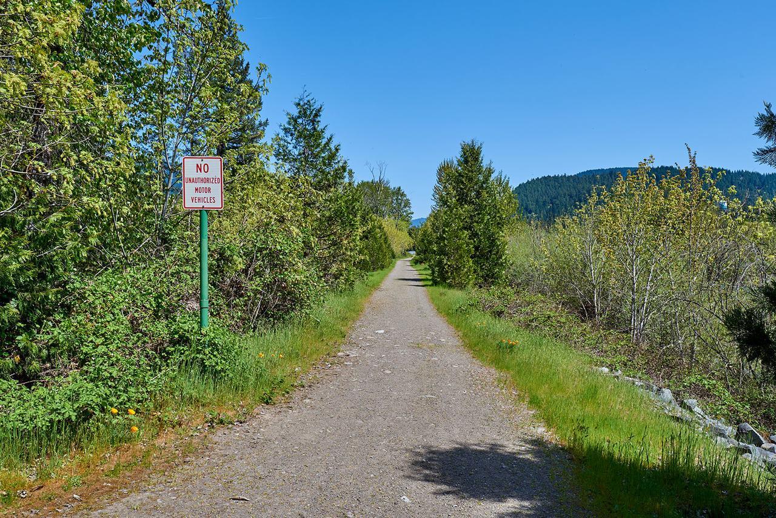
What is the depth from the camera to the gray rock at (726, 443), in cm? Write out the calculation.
Edge pixels: (714, 440), (737, 444)
True size across the line of sight ≈ 29.6 cm
Apparent size = √((737 - 714)² + (444 - 440)²) = 23 px
Focal length ≈ 450 px
Distance from the camera = focal length · true size / apparent size = 450 · 29.6 / 23 = 579.1 cm
